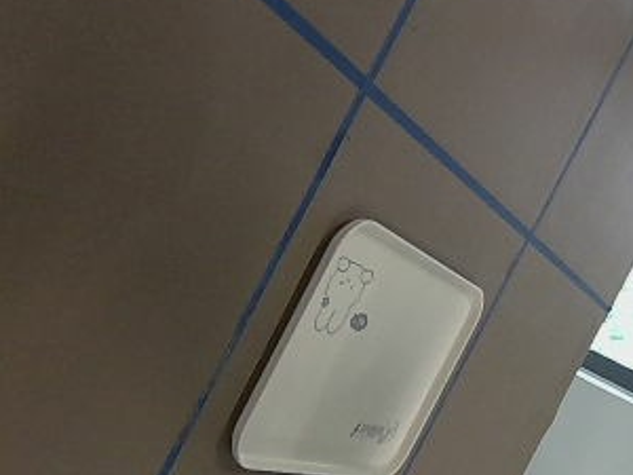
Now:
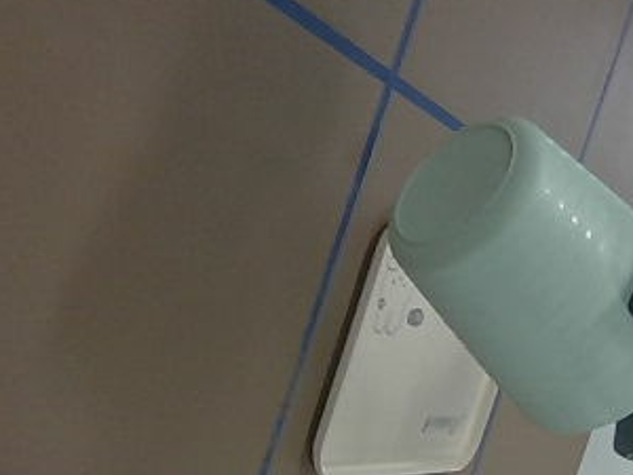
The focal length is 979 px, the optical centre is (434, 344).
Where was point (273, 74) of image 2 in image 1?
[244, 59]
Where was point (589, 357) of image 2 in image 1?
moved
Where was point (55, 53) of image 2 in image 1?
out of view
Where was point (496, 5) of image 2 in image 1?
[483, 32]
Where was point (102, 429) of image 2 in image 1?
[16, 376]
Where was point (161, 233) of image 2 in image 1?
[107, 193]
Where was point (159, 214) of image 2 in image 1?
[107, 174]
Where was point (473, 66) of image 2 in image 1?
[451, 87]
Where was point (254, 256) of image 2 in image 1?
[199, 232]
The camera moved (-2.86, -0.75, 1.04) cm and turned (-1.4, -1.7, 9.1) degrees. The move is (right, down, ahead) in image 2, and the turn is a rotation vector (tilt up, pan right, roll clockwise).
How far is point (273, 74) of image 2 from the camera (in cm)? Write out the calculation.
Same point in image 1: (244, 59)
Lens distortion: small
Without the rotation = (244, 59) rotated by (1.4, 1.7, -9.1) degrees = (228, 66)
Parallax in x = 228 - 273 = -45 px
Pixels from centre = 228 - 434 = -206 px
Depth = (focal length · move right - pixels from centre · move ahead) / parallax = (979 · (-2.86) - (-206) · 1.04) / (-45) = (-2799.94 - (-214.24)) / (-45) = -2585.7 / (-45) = 57.5 cm
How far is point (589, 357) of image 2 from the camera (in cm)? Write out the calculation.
Same point in image 1: it moved, so can't triangulate
Estimated depth ≈ 34.8 cm
